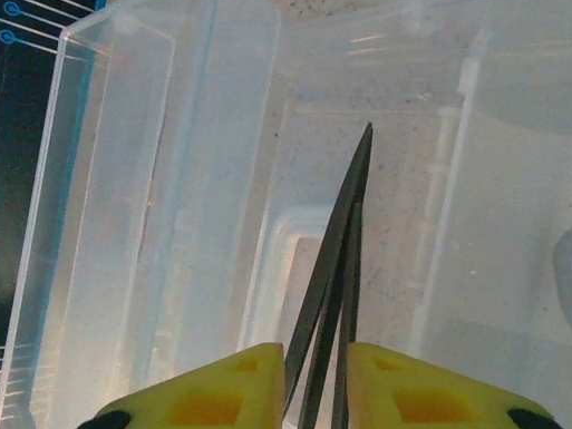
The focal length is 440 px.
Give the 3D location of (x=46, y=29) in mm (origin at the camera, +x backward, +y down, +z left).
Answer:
(-609, -256, 331)

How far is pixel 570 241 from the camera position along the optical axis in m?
0.14

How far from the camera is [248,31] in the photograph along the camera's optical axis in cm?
10.3

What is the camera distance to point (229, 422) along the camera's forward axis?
71mm

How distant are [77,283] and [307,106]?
0.527ft

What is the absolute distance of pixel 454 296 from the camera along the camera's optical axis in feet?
0.58

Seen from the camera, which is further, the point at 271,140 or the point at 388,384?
the point at 271,140

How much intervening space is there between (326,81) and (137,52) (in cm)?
12.6

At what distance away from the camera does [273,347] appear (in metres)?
0.09

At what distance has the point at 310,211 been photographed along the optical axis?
0.24 meters

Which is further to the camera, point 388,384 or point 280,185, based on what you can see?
point 280,185

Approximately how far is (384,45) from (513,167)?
8.7 cm

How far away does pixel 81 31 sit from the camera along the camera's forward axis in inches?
6.37

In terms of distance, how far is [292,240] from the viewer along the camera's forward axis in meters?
0.24

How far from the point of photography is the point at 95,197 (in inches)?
5.75

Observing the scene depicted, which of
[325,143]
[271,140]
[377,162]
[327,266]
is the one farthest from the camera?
[271,140]

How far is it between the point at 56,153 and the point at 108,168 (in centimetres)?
5.3

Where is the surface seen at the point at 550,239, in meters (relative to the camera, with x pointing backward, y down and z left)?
(-0.150, 0.009, -0.094)

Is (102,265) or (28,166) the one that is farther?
(28,166)

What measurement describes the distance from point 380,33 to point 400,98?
4.24 inches

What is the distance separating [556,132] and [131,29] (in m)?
0.15

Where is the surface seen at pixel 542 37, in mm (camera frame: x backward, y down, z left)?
(-87, -37, -54)

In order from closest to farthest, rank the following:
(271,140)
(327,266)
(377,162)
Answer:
1. (327,266)
2. (377,162)
3. (271,140)
